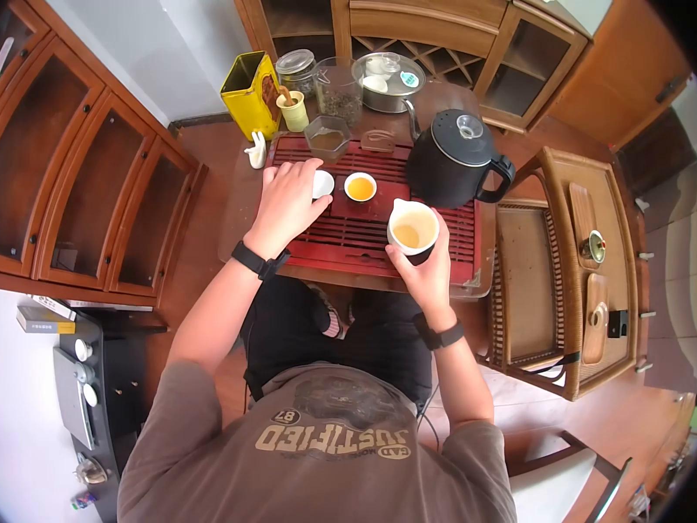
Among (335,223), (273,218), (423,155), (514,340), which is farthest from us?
(514,340)

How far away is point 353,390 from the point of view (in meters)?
0.405

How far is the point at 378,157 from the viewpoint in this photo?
0.507 m

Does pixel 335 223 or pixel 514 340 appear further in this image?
pixel 514 340

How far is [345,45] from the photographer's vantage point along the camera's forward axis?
900 millimetres

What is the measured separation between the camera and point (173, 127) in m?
1.336

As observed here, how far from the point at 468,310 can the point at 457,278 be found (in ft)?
2.225

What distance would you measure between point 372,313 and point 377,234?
0.226 meters

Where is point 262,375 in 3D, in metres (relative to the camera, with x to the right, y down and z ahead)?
(-0.182, 0.248, 0.522)

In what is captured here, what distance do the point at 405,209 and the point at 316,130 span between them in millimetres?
217

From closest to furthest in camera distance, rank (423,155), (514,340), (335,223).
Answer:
(423,155) < (335,223) < (514,340)

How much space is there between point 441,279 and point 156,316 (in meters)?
1.386

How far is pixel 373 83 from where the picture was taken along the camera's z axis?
51.9cm

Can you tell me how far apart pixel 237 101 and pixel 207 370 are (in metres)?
0.486

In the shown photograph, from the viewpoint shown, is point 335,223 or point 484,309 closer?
point 335,223

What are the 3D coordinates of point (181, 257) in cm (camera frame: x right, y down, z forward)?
(-89.7, -2.5, 125.1)

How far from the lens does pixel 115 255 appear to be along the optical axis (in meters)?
0.787

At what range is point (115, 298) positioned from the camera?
0.853 m

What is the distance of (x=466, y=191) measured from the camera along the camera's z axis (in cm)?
43.0

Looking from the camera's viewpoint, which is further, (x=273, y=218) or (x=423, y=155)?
(x=423, y=155)

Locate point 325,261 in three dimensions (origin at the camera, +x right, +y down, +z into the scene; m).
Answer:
(-0.041, 0.000, 0.466)

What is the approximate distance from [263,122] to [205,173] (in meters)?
1.067

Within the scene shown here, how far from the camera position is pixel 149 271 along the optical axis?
1.067 m
